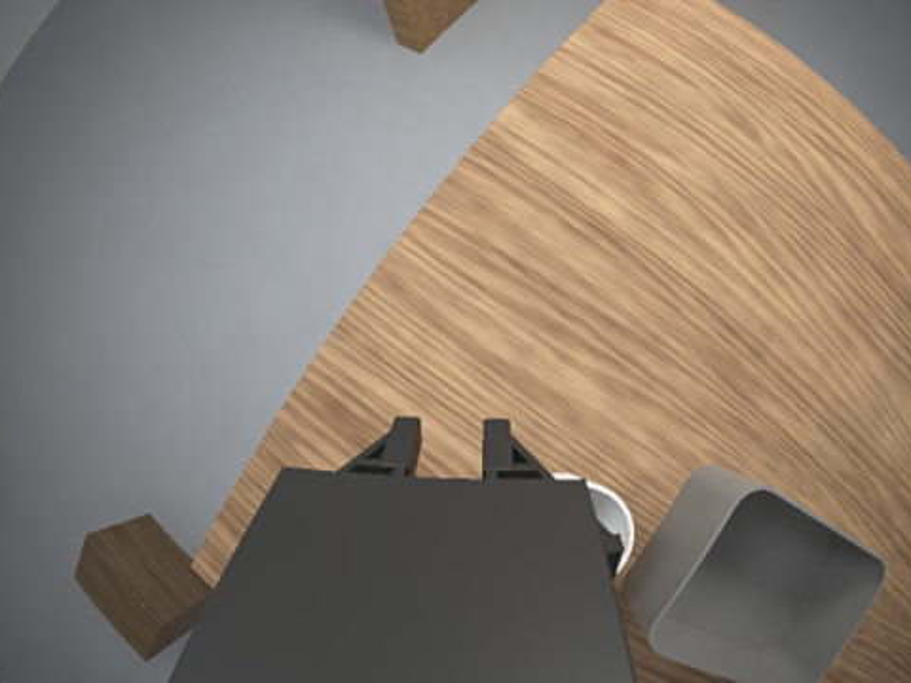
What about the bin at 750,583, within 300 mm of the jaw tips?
No.

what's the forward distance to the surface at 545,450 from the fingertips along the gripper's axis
17.4 cm.

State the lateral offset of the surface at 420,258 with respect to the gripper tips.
Left 4.6 cm.

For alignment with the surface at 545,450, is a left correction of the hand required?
No.

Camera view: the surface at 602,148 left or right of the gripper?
Right.

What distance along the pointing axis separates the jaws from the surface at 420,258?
25.2 cm.

